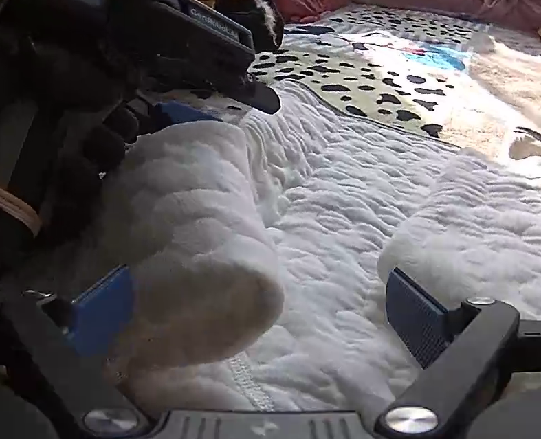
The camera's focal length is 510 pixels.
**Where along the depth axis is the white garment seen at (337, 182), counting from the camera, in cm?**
It's about 32.3 cm away.

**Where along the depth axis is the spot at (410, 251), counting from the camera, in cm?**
It's about 23.2 cm away.

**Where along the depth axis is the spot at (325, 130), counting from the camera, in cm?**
It's about 39.8 cm away.

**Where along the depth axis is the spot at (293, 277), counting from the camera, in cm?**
It's about 23.9 cm away.

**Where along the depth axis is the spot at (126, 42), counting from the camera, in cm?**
It's about 21.5 cm away.

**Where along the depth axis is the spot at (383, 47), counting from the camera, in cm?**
It's about 78.7 cm away.

